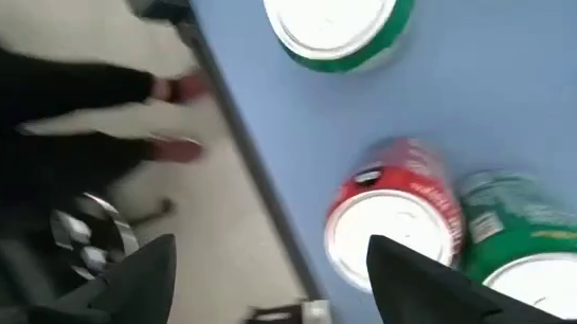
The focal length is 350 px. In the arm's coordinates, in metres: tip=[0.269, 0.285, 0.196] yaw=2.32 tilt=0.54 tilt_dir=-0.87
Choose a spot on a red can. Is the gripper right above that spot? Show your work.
Red can: at (396, 202)
Going straight down, the gripper lands at: (334, 196)
Offset right in the image ≈ 0.026 m
Offset up in the image ≈ 0.002 m
Image right, in the arm's axes = (cos(yaw), sin(yaw)) = (cos(2.32), sin(2.32)) = (-0.681, 0.732)
Image up, in the arm's axes = (-sin(yaw), cos(yaw)) = (-0.732, -0.681)
Move = offset right × image right + offset up × image up = 0.026 × (-0.681, 0.732) + 0.002 × (-0.732, -0.681) = (-0.019, 0.018) m
New position = tip + move = (0.269, 0.285) + (-0.019, 0.018) = (0.250, 0.303) m
Length of the move = √((-0.019)² + 0.018²) = 0.026 m
Lined up (within 0.02 m)? 0.026 ≥ 0.02, so no
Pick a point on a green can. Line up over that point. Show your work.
Green can: at (338, 35)
Going straight down, the gripper lands at: (334, 196)
Offset right in the image ≈ -0.001 m
Offset up in the image ≈ 0.066 m
Image right, in the arm's axes = (cos(yaw), sin(yaw)) = (cos(2.32), sin(2.32)) = (-0.681, 0.732)
Image up, in the arm's axes = (-sin(yaw), cos(yaw)) = (-0.732, -0.681)
Move = offset right × image right + offset up × image up = -0.001 × (-0.681, 0.732) + 0.066 × (-0.732, -0.681) = (-0.048, -0.046) m
New position = tip + move = (0.269, 0.285) + (-0.048, -0.046) = (0.221, 0.239) m
Length of the move = √((-0.048)² + (-0.046)²) = 0.066 m
Lined up before moving (within 0.02 m)? 0.066 ≥ 0.02, so no
